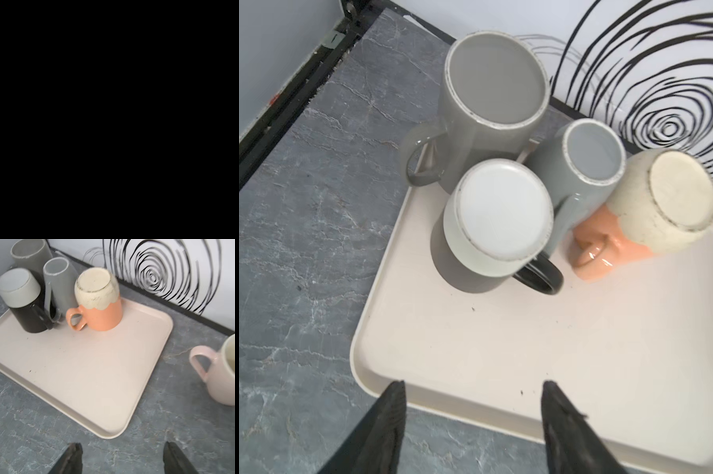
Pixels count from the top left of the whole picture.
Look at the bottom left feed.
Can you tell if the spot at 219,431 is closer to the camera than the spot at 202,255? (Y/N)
Y
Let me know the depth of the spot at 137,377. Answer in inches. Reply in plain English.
The depth is 12.5 in.
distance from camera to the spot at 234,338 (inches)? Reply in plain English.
Roughly 8.9 in from the viewpoint.
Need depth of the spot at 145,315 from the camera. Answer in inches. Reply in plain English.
That's 15.1 in.
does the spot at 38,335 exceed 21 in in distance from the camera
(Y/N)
N
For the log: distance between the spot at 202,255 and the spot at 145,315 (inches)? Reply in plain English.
Looks like 6.0 in.
